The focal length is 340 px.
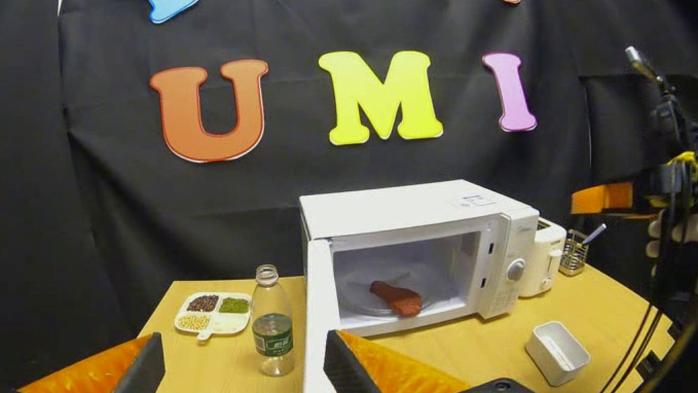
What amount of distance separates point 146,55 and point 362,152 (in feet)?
2.154

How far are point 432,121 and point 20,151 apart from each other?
42.67 inches

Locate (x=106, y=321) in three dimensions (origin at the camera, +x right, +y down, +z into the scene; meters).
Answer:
(-0.634, 0.407, 0.657)

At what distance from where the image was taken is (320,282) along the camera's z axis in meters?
0.337

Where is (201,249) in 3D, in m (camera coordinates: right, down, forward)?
(-0.373, 0.159, 0.774)

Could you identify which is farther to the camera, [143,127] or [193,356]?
[143,127]

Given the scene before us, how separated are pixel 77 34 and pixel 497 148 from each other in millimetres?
1297

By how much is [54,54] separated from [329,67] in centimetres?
75.3

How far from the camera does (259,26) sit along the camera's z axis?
75.2 cm

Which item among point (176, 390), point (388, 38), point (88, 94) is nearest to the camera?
point (176, 390)

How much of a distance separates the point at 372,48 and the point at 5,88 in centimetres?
96.2

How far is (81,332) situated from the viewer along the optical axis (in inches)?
22.36

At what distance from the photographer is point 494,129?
959 mm

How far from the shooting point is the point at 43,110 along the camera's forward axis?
1.642ft

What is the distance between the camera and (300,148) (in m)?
0.835

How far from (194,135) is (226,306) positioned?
476 mm

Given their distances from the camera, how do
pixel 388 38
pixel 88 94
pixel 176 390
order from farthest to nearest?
pixel 388 38 > pixel 88 94 > pixel 176 390

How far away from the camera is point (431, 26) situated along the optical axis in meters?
0.892

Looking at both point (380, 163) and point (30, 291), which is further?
point (380, 163)

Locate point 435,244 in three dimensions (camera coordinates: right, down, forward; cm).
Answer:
(19.0, 11.3, 68.5)

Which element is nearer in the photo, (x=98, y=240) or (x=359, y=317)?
(x=359, y=317)

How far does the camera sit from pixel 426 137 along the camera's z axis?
0.934 metres

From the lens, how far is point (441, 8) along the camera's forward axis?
2.922ft
